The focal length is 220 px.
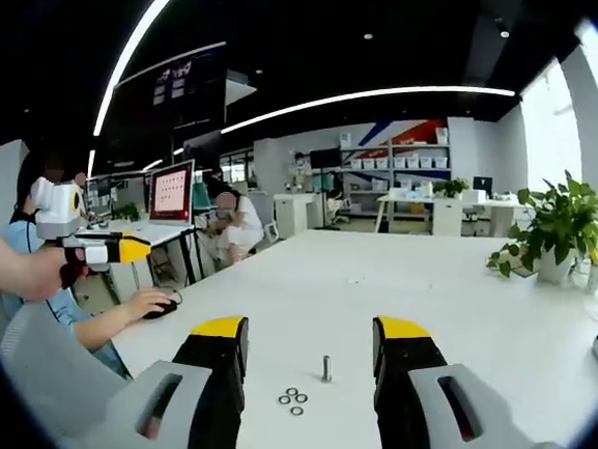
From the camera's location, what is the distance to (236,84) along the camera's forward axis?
269.1 cm

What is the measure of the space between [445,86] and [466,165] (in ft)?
7.25

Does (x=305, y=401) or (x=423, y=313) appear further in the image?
(x=423, y=313)

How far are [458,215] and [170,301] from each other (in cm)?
314.2

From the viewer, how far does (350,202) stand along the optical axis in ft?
18.96

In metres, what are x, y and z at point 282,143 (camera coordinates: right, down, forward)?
(-0.507, -2.436, 6.272)

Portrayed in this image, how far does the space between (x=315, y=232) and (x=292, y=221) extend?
2482mm

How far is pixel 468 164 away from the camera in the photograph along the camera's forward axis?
151.19 inches

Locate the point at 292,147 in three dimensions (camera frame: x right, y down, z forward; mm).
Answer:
(-189, -2269, 6197)

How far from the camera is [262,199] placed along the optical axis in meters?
3.60

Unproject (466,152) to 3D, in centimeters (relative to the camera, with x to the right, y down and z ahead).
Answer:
(395.7, -168.4, 383.6)

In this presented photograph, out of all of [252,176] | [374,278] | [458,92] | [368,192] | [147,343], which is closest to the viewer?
[147,343]

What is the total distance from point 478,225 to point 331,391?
5017 millimetres

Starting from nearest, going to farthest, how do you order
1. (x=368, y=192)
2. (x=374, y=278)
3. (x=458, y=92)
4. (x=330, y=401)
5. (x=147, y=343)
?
(x=330, y=401) < (x=147, y=343) < (x=374, y=278) < (x=458, y=92) < (x=368, y=192)

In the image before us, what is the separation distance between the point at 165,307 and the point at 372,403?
0.54 metres

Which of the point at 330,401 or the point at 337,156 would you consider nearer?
the point at 330,401

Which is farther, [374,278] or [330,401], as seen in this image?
[374,278]

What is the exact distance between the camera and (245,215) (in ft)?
7.93

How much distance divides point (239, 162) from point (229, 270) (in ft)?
20.85

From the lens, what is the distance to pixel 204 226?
2477 millimetres

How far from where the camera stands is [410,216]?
4560mm

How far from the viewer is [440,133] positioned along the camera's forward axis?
160.88 inches

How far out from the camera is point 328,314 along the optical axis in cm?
49.6
